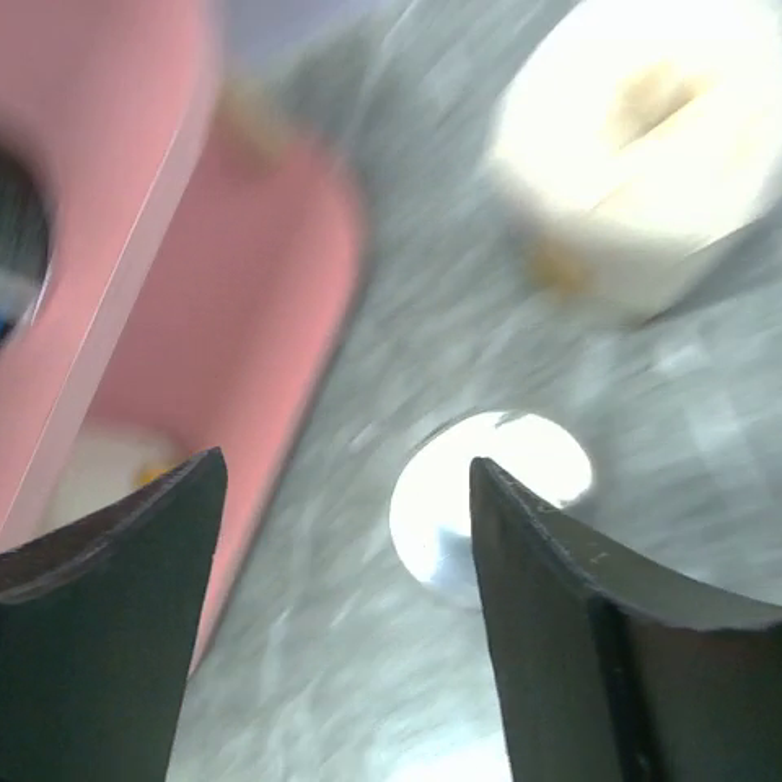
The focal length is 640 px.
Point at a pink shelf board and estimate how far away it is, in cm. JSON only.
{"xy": [98, 88], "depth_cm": 22.3}
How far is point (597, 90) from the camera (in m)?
0.252
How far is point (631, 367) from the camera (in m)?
0.340
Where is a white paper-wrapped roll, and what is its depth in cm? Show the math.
Position in the image: (655, 121)
Edge pixels: (548, 36), (743, 227)
Apparent size = √((743 - 548)² + (227 - 36)²) = 273 px
Real size ≈ 11.1 cm
Depth = focal length × real size / apparent size = 640 × 11.1 / 273 = 26.0 cm
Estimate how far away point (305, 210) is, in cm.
38.4
